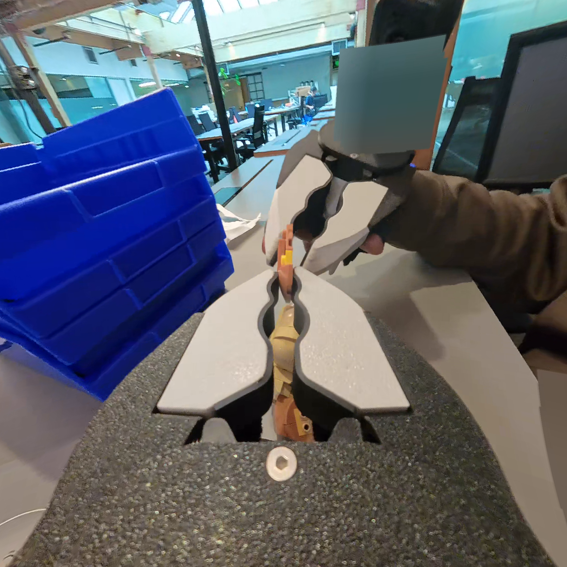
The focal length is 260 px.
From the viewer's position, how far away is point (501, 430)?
0.18 m

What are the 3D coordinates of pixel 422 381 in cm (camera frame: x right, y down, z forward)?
(3.8, 2.7, 6.9)

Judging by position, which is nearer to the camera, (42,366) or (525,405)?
(525,405)

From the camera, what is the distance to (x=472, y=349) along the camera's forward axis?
0.768 ft

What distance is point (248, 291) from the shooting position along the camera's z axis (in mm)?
107

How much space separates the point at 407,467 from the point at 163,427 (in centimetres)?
5.3

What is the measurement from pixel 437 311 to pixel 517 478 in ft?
0.51

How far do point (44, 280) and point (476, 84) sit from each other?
174.4cm

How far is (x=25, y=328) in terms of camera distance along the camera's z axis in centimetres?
15.4

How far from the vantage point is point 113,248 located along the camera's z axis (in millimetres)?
201

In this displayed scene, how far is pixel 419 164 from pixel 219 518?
5.771 feet

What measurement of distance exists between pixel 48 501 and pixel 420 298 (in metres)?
0.37

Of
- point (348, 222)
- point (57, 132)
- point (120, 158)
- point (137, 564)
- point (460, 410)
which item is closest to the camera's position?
point (137, 564)

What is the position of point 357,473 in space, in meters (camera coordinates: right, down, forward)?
(0.014, 0.036, 0.047)

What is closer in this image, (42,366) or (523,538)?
(523,538)

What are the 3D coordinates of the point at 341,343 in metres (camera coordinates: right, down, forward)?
(0.019, 0.019, 0.081)

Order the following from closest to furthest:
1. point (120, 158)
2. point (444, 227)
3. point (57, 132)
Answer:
point (444, 227) → point (120, 158) → point (57, 132)

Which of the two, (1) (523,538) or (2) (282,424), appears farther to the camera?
(2) (282,424)

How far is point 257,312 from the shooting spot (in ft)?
0.31

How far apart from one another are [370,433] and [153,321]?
23.5 cm

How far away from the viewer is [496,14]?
2.89 metres

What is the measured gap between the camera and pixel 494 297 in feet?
1.09

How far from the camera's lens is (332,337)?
3.29 inches
